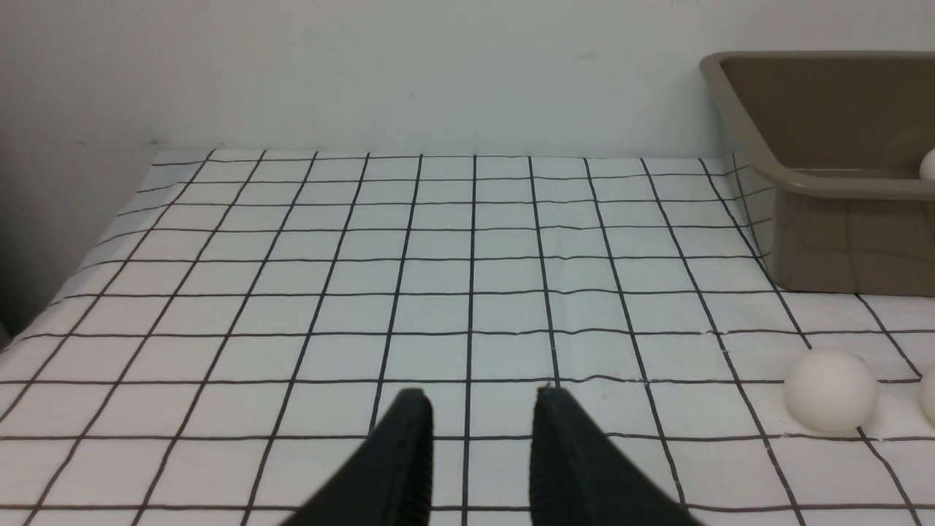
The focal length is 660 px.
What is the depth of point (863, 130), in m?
0.54
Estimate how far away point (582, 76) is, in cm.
54.7
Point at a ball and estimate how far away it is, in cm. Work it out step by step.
Location: (829, 386)
Opposite edges: (831, 348), (831, 432)
Size in the image = 432 - 348 = 84 px
Physical size ≈ 4.1 cm
Distance from the camera = focal length × physical size / size in the image = 660 × 4.1 / 84 = 32.2 cm
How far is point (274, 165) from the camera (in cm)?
55.0
